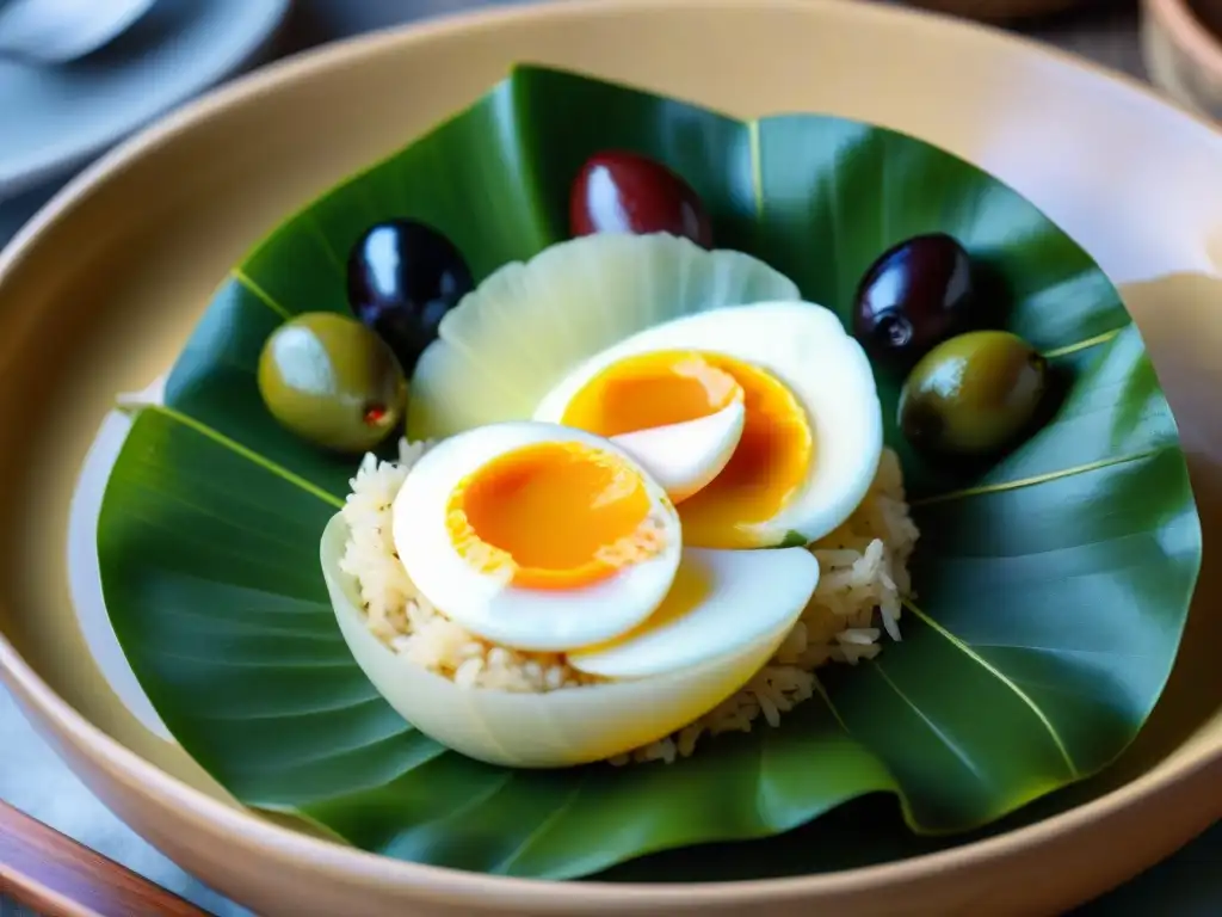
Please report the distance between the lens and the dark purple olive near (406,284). The camera is 346 millimetres from the dark purple olive near (406,284).
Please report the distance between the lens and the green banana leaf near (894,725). The camera is 304 millimetres from the green banana leaf near (894,725).
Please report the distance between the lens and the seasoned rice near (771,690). The camera is 306 millimetres from the seasoned rice near (771,690).
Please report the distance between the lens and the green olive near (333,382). The camera is 333 millimetres from the green olive near (333,382).
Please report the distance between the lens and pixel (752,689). The camera is 306 millimetres from pixel (752,689).
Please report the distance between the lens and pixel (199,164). The camera is 377 millimetres from pixel (199,164).
